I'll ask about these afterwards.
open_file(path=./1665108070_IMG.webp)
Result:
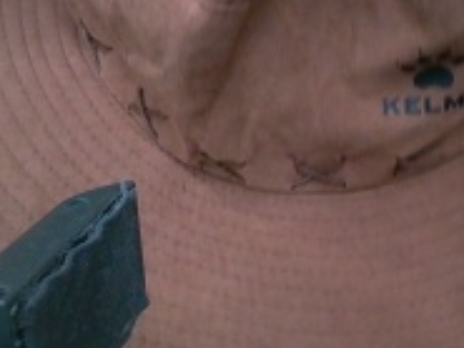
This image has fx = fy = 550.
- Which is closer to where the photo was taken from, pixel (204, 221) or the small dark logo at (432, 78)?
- the small dark logo at (432, 78)
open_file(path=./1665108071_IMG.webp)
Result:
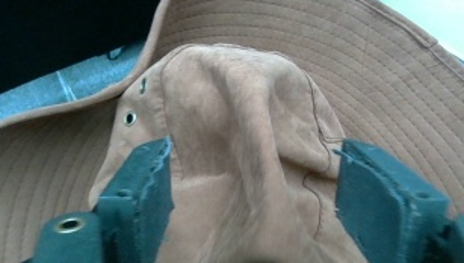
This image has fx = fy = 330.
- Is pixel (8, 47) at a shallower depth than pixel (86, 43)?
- yes
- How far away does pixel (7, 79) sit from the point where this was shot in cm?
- around 120.3 cm
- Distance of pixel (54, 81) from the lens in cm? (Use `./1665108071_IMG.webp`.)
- around 150.8 cm
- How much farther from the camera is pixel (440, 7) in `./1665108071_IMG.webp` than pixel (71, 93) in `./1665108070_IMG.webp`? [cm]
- 102.0 cm
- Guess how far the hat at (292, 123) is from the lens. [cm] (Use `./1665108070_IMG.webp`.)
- around 19.3 cm
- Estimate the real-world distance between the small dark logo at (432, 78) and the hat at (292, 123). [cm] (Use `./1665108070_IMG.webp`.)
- around 5.1 cm
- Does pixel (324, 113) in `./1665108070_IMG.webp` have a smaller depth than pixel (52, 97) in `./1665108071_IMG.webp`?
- yes
